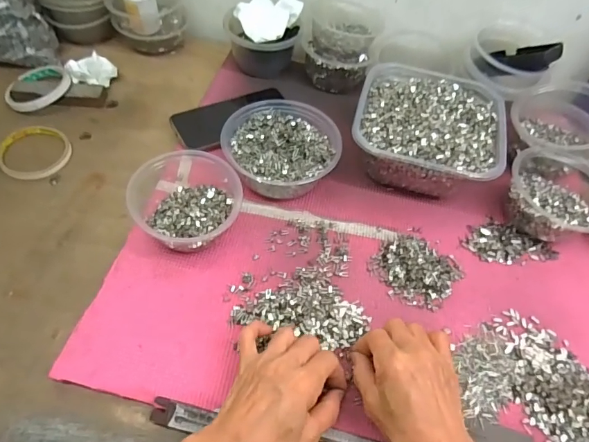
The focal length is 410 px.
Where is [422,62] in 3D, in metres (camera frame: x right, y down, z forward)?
(0.183, -0.228, 0.594)

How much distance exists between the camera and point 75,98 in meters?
0.568

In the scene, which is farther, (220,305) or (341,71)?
(341,71)

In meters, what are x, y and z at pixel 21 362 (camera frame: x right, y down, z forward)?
(-0.248, 0.129, 0.376)

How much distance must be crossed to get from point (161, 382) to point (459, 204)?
15.45 inches

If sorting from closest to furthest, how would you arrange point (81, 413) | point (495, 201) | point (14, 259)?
point (81, 413) < point (14, 259) < point (495, 201)

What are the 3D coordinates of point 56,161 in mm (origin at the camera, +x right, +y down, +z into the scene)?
(-298, -74, 519)

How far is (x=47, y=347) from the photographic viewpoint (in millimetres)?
387

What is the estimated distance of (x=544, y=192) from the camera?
0.480m

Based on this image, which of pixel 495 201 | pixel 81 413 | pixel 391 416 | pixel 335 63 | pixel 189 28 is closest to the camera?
pixel 391 416

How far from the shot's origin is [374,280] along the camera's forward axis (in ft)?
1.462

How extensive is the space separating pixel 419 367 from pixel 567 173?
1.211ft

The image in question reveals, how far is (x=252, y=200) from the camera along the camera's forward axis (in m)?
0.494

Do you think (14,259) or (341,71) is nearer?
(14,259)

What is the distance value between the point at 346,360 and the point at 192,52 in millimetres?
540

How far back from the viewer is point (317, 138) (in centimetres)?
49.8

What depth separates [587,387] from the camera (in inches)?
15.19

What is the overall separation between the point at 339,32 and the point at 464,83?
0.184 meters

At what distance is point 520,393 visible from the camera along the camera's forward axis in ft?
1.256

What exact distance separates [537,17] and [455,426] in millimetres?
559

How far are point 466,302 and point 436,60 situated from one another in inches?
13.76

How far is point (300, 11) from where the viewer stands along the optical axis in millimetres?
580

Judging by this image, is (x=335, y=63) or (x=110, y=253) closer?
(x=110, y=253)
